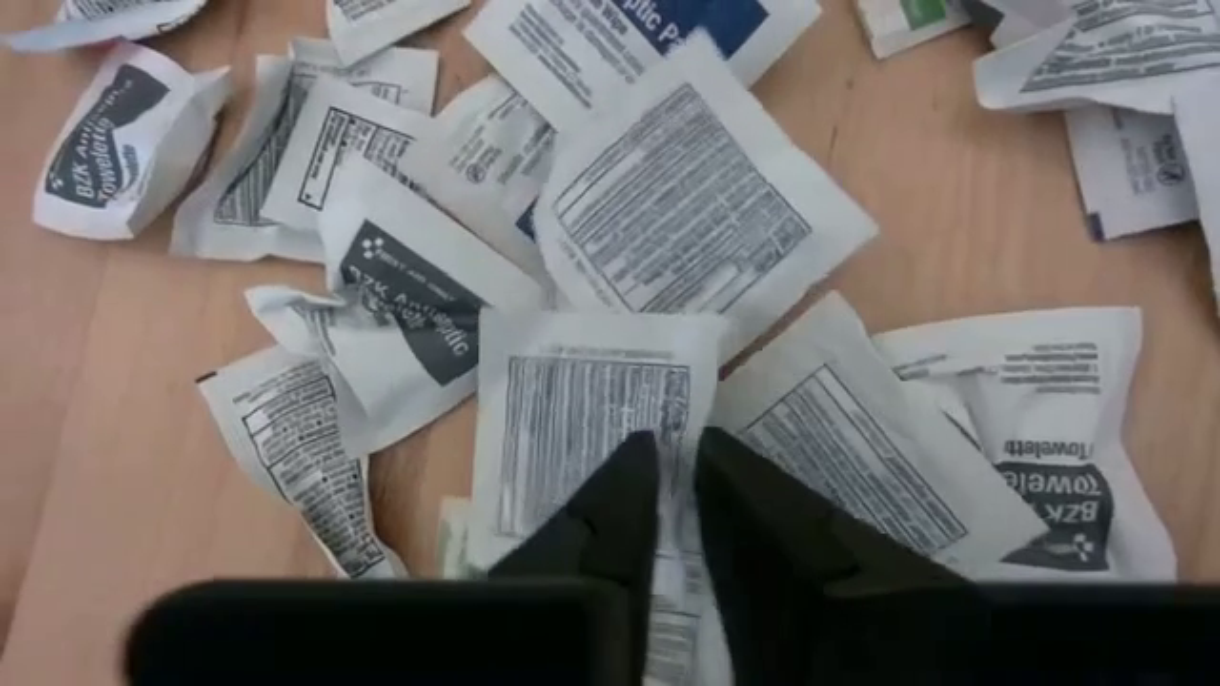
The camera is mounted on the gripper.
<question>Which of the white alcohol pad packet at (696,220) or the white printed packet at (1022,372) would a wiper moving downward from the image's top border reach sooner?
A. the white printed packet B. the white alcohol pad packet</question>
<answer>B. the white alcohol pad packet</answer>
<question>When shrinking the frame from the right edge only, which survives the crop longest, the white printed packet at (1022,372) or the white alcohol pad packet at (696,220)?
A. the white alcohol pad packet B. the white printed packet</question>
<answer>A. the white alcohol pad packet</answer>
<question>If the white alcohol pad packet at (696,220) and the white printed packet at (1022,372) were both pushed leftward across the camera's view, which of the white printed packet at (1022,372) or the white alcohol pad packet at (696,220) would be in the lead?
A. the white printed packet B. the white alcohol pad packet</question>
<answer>B. the white alcohol pad packet</answer>
